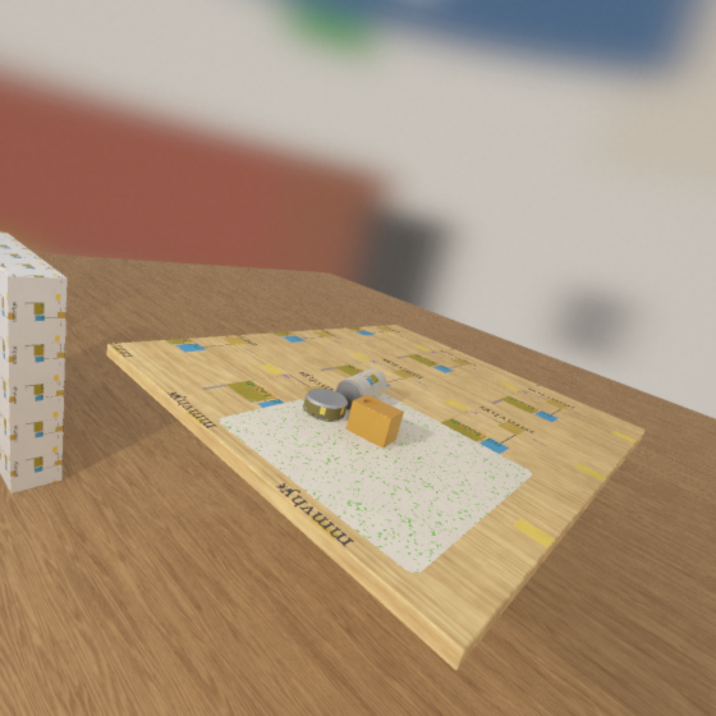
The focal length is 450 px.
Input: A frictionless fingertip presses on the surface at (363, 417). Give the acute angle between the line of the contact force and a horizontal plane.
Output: roughly 0 degrees
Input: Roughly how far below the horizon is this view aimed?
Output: roughly 18 degrees
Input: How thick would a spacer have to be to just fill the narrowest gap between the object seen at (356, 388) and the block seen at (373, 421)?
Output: roughly 0.03 metres
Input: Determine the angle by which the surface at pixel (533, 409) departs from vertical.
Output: roughly 90 degrees
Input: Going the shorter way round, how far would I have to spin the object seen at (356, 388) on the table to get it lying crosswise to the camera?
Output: roughly 61 degrees
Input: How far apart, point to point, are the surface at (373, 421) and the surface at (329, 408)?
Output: roughly 0.09 metres
